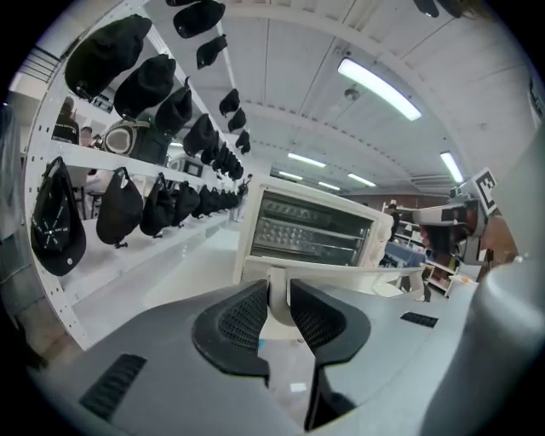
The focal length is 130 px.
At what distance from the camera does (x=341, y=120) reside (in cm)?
214.1

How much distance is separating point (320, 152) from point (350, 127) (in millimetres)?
1614

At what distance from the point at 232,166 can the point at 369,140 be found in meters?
3.177

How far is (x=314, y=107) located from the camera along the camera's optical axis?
6.635ft

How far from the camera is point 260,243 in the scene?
0.295 meters

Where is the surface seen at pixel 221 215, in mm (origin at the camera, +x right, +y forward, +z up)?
(-747, 1721, 12)

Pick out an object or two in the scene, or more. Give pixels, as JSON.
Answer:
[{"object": "door handle", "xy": [278, 295]}]

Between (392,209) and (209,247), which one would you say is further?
(392,209)

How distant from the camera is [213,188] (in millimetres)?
1104

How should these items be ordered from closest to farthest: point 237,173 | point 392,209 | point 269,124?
point 237,173 < point 269,124 < point 392,209

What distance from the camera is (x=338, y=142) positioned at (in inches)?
114.08

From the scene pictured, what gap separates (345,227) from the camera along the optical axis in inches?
13.02

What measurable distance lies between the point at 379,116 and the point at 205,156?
9.284 feet

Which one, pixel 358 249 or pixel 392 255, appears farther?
pixel 392 255

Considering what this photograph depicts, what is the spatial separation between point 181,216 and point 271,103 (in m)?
2.852

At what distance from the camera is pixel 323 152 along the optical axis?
147.16 inches

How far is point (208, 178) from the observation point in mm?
1346

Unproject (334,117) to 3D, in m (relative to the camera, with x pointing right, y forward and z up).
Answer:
(1.198, 2.112, 2.016)
